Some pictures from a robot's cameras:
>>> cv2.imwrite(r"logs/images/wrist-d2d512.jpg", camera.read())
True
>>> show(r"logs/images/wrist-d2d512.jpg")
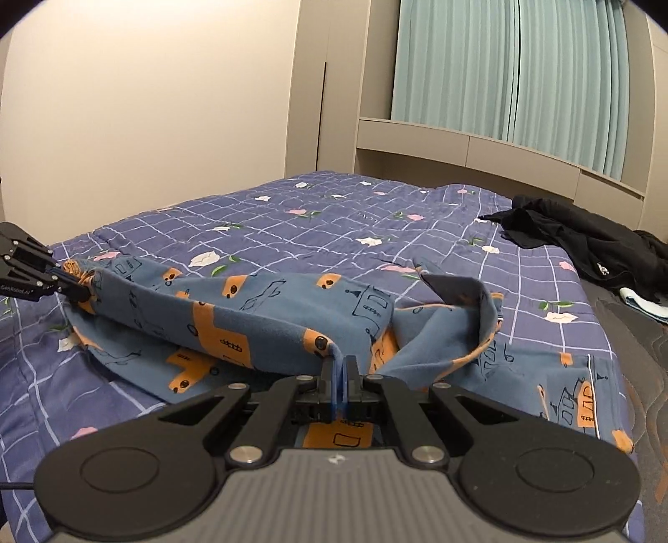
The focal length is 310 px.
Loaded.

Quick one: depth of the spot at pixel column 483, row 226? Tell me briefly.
Looks like 729 mm.
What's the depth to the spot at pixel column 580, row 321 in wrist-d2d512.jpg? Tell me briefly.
Maybe 323 mm.
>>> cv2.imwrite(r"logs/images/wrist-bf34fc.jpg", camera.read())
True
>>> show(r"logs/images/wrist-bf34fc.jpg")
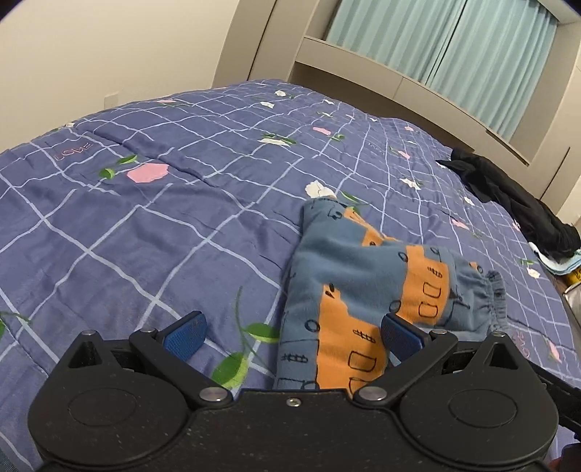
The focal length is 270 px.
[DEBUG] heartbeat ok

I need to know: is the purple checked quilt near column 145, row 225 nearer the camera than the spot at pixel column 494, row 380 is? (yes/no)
no
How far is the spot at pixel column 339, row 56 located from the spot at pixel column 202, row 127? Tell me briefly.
Approximately 1553 mm.
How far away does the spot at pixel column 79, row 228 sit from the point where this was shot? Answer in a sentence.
It's about 158 mm away.
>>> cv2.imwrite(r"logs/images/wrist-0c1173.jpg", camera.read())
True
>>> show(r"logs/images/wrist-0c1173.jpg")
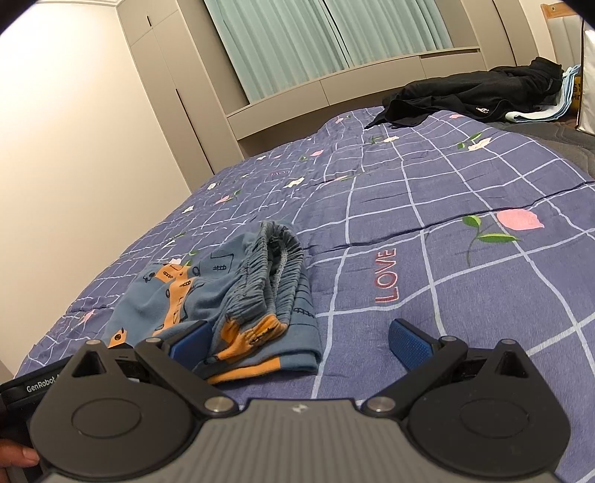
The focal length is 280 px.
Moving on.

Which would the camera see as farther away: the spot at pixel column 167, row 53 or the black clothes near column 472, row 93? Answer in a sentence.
The spot at pixel column 167, row 53, it's more distant.
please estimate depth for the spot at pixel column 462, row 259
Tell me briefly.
159 mm.
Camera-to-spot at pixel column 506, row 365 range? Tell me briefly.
69 mm, roughly.
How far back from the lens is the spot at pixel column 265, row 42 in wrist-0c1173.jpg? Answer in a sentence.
The spot at pixel column 265, row 42 in wrist-0c1173.jpg sits about 1727 mm away.
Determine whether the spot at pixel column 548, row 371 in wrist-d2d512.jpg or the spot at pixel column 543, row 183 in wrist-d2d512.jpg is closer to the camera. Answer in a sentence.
Pretty sure it's the spot at pixel column 548, row 371 in wrist-d2d512.jpg.
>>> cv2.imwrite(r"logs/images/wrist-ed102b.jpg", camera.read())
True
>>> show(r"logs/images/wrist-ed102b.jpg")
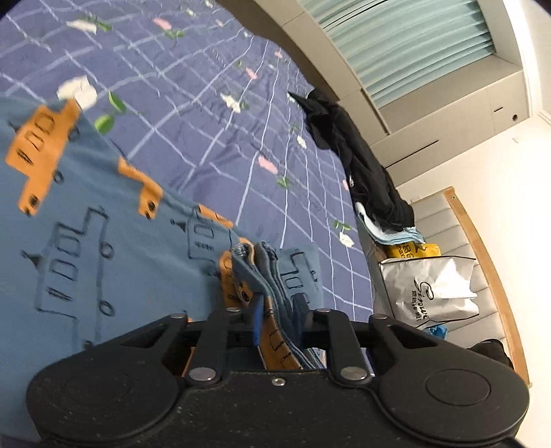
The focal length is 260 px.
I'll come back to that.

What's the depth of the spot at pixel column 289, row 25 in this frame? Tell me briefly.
1195 mm or so.
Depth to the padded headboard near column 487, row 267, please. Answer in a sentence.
The depth is 1168 mm.
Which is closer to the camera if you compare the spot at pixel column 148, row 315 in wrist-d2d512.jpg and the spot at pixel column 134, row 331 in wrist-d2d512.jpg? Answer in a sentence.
The spot at pixel column 148, row 315 in wrist-d2d512.jpg sits closer.
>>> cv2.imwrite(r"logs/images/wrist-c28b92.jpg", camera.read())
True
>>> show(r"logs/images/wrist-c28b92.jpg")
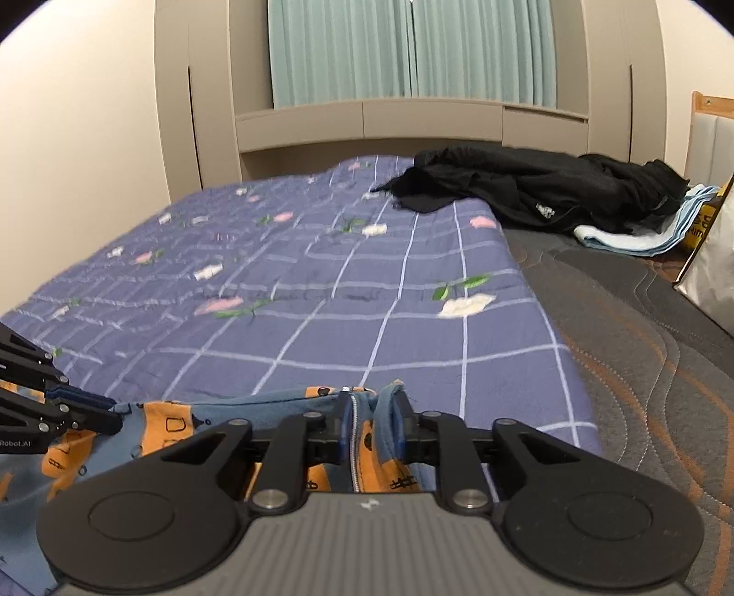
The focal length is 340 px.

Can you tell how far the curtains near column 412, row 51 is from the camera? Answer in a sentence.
It's roughly 1539 mm from the lens.
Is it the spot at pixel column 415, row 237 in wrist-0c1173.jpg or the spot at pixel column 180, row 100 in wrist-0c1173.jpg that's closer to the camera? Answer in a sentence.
That's the spot at pixel column 415, row 237 in wrist-0c1173.jpg.
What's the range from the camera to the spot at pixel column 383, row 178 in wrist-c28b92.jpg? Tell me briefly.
879 mm, roughly.
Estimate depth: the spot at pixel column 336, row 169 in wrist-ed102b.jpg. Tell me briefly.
702 mm from the camera.
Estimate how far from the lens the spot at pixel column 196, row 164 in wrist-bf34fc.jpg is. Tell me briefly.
282 mm.
